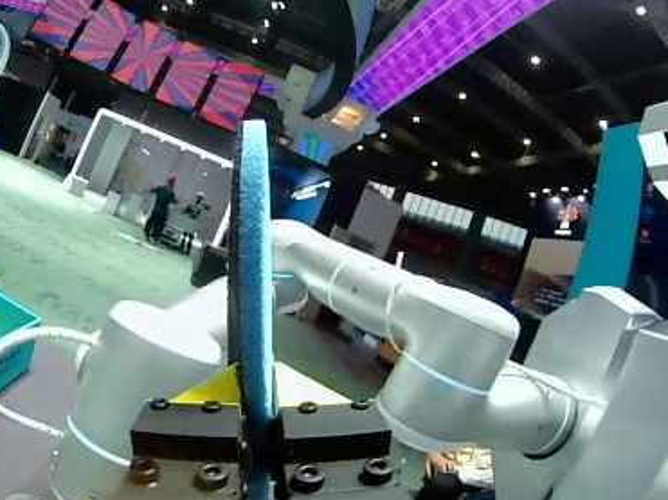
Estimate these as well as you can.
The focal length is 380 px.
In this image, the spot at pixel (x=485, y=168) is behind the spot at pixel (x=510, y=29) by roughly 3.05 metres.
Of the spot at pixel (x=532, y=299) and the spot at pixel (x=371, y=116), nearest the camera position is the spot at pixel (x=532, y=299).
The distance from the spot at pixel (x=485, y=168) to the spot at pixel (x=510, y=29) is 3.40 metres.
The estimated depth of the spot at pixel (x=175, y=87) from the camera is 6.34 metres.
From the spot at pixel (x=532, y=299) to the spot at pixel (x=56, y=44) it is 10.06 metres.
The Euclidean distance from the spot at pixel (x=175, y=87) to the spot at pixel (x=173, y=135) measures 0.97 metres.
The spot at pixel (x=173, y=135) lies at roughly 6.50 metres from the camera.
